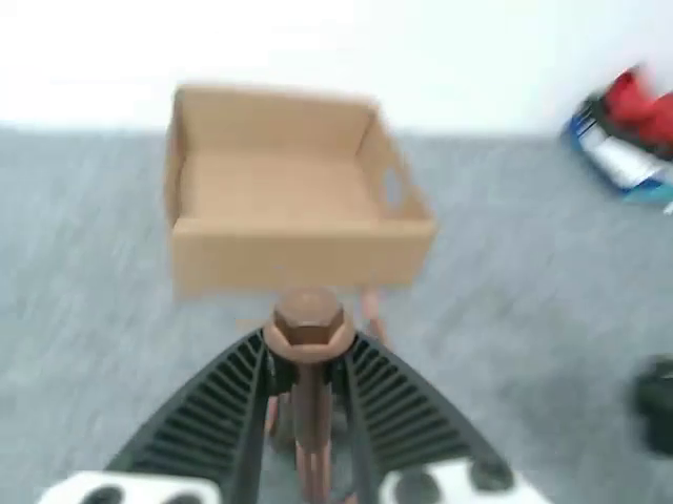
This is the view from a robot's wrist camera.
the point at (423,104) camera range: 56 cm
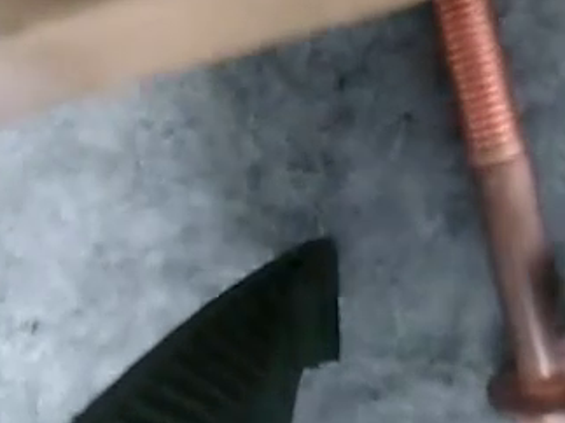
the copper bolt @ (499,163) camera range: 12 cm
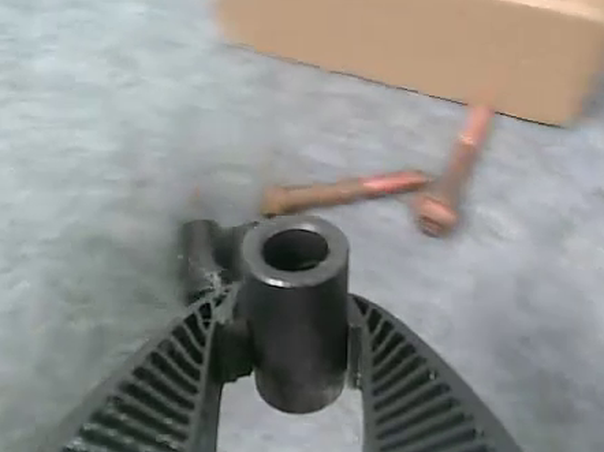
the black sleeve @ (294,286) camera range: 11 cm
